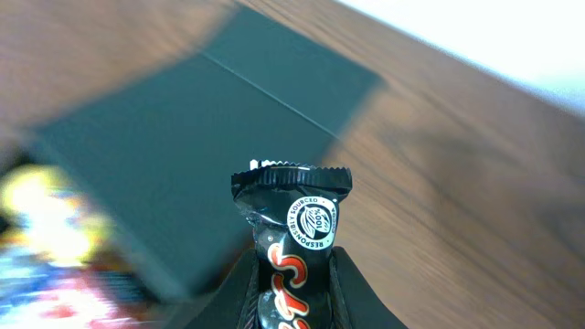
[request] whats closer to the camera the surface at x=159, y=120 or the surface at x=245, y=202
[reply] The surface at x=245, y=202, it seems.
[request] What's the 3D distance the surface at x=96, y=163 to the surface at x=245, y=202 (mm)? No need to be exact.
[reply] Roughly 213 millimeters.
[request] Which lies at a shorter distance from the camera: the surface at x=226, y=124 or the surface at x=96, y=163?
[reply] Looks like the surface at x=96, y=163.
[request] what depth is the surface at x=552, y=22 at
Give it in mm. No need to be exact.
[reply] The camera is 221 millimeters from the surface at x=552, y=22.
